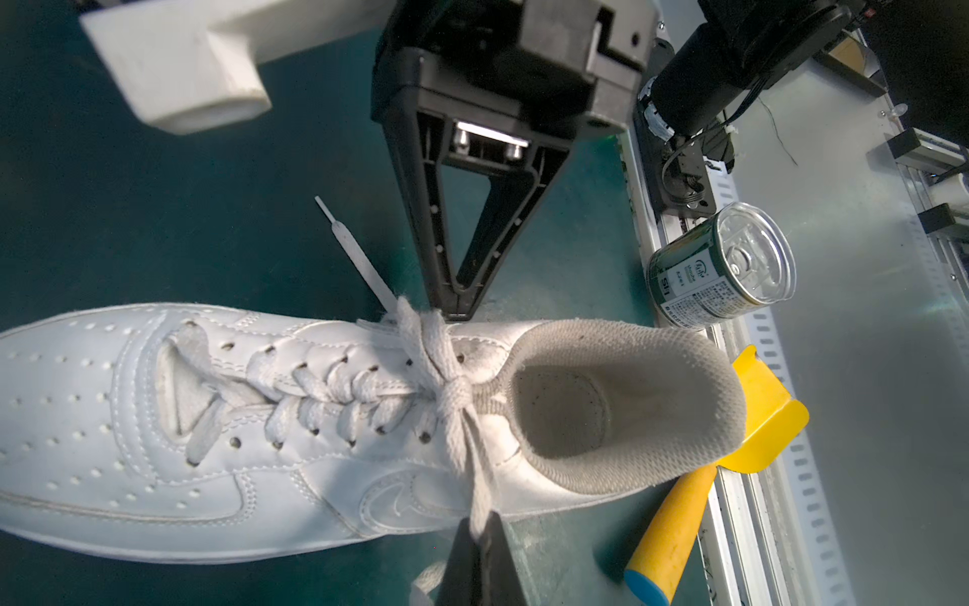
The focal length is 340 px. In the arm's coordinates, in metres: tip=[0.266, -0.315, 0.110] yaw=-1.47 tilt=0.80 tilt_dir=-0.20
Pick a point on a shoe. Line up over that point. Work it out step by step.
Shoe: at (207, 434)
Going straight down, the gripper lands at: (451, 511)
Error right in the image ≈ -0.079 m
Error up in the image ≈ 0.025 m
Image right, in the arm's axes = (cos(yaw), sin(yaw)) = (cos(-1.47), sin(-1.47)) = (0.101, -0.995)
Image up, in the arm's axes = (-sin(yaw), cos(yaw)) = (0.995, 0.101)
Move = error right · image right + error up · image up = -0.079 · (0.101, -0.995) + 0.025 · (0.995, 0.101) = (0.017, 0.081) m
Target = tip + move = (0.266, -0.315) + (0.017, 0.081) = (0.283, -0.234) m
Distance to move = √(0.017² + 0.081²) = 0.083 m
Lined up already (within 0.02 m)? 0.083 ≥ 0.02, so no
